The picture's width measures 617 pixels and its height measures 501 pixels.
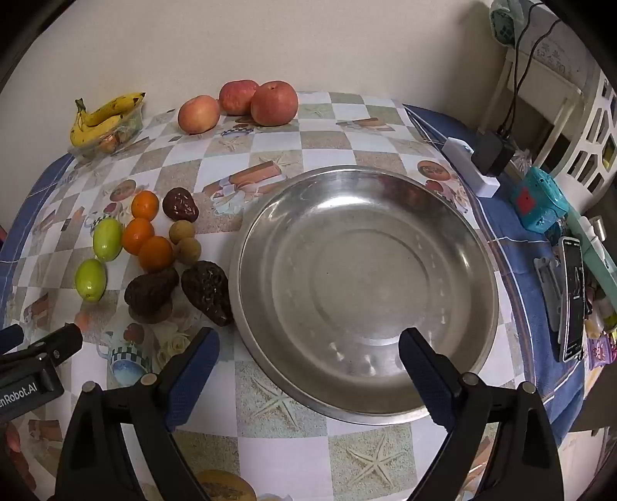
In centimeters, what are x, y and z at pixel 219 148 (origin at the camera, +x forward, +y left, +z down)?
(28.6, 12.3, -16.2)

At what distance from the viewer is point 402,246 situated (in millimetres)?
222

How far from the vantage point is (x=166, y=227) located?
22.6 cm

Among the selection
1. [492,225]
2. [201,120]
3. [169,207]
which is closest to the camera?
[169,207]

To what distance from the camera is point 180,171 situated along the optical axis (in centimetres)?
26.5

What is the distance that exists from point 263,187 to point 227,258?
9.3 centimetres

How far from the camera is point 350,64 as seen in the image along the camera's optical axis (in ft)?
1.153

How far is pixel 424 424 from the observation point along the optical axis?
0.463ft

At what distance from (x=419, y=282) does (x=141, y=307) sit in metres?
0.248

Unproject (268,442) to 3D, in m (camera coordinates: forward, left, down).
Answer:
(0.136, 0.028, 0.130)

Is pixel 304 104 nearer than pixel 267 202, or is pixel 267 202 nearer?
pixel 267 202

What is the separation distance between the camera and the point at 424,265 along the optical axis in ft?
0.697

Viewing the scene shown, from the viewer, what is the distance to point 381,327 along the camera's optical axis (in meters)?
0.184

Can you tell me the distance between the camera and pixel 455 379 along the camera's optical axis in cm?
6.4

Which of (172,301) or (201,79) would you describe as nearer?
(172,301)

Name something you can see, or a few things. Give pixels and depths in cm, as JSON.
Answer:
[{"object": "empty steel dish", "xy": [478, 246], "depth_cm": 19.0}]

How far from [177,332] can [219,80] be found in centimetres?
48.5

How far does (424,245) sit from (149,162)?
39.4cm
